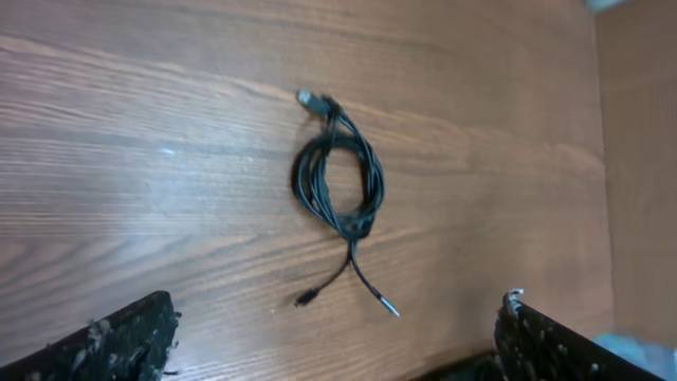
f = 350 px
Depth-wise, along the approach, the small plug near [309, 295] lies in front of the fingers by 22.6 centimetres.
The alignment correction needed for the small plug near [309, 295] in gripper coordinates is 3.4 centimetres to the left and 20.5 centimetres down.
